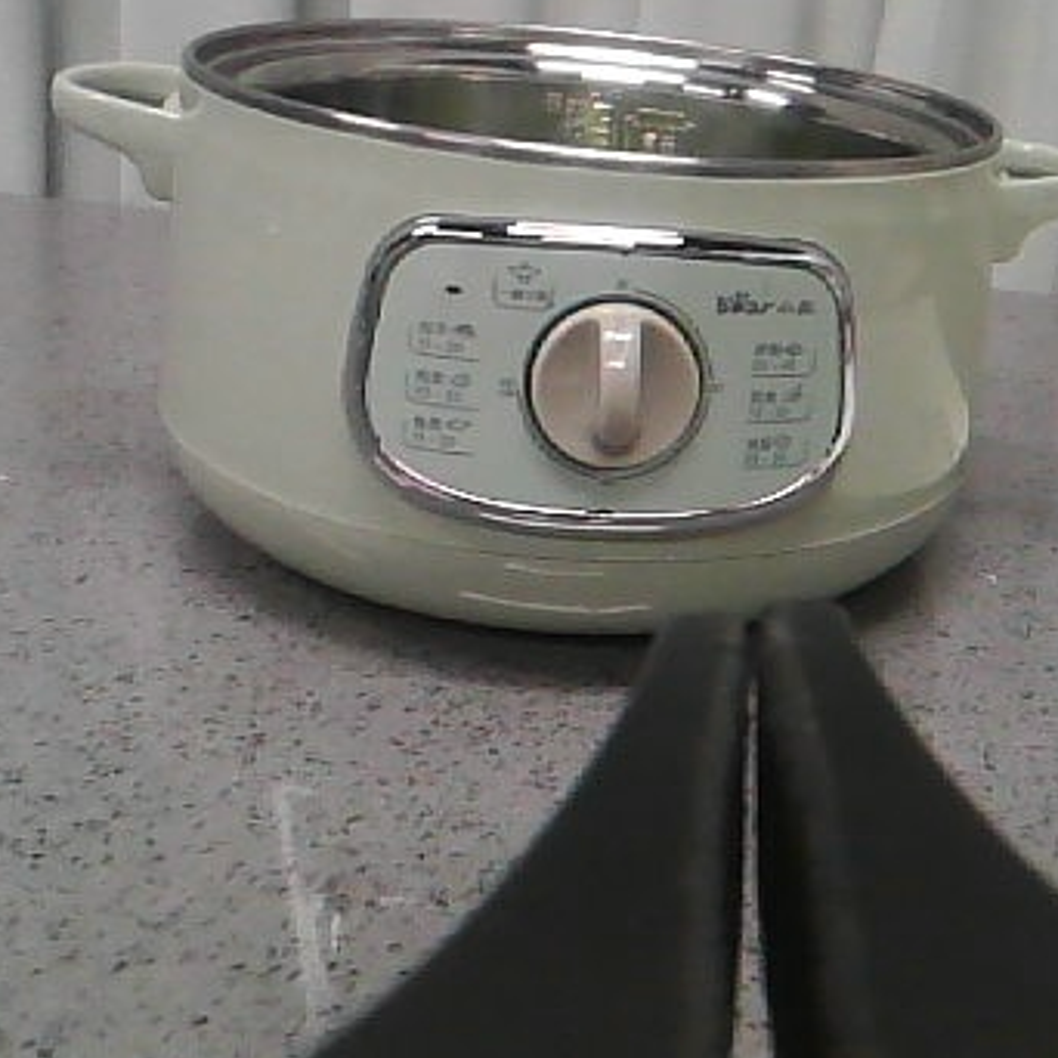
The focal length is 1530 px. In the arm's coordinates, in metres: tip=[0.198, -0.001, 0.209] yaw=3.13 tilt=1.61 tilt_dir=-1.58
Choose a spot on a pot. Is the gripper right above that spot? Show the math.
Pot: at (567, 329)
Where the gripper would land: below the picture
Offset right in the picture ≈ -0.030 m
Offset up in the picture ≈ 0.221 m
Picture right, in the arm's axes = (cos(yaw), sin(yaw)) = (cos(3.13), sin(3.13)) = (-1.000, 0.012)
Picture up, in the arm's axes = (-sin(yaw), cos(yaw)) = (-0.012, -1.000)
Move = offset right * picture right + offset up * picture up = -0.030 * (-1.000, 0.012) + 0.221 * (-0.012, -1.000) = (0.027, -0.221) m
New position = tip + move = (0.198, -0.001) + (0.027, -0.221) = (0.225, -0.222) m
Length of the move = sqrt(0.027^2 + (-0.221)^2) = 0.223 m
Lined up (within 0.02 m)? 0.223 >= 0.02, so no
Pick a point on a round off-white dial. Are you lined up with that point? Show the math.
Round off-white dial: at (614, 375)
Where the gripper would land: below the picture
Offset right in the picture ≈ -0.018 m
Offset up in the picture ≈ 0.213 m
Picture right, in the arm's axes = (cos(yaw), sin(yaw)) = (cos(3.13), sin(3.13)) = (-1.000, 0.012)
Picture up, in the arm's axes = (-sin(yaw), cos(yaw)) = (-0.012, -1.000)
Move = offset right * picture right + offset up * picture up = -0.018 * (-1.000, 0.012) + 0.213 * (-0.012, -1.000) = (0.015, -0.213) m
New position = tip + move = (0.198, -0.001) + (0.015, -0.213) = (0.213, -0.214) m
Length of the move = sqrt(0.015^2 + (-0.213)^2) = 0.214 m
Lined up (within 0.02 m)? 0.214 >= 0.02, so no
